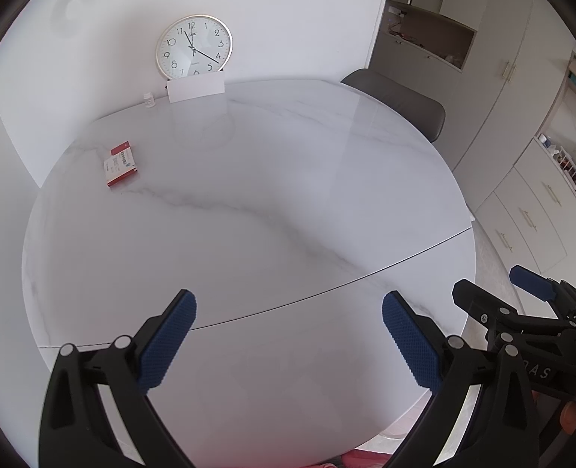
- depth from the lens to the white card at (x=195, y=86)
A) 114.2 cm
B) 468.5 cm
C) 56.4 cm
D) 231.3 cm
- C
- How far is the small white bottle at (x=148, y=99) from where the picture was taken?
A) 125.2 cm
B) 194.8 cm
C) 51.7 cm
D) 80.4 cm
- C
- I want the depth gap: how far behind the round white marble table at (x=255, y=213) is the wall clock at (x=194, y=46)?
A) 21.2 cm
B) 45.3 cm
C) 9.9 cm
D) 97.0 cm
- C
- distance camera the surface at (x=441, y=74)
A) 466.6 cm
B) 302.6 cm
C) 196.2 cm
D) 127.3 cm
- D
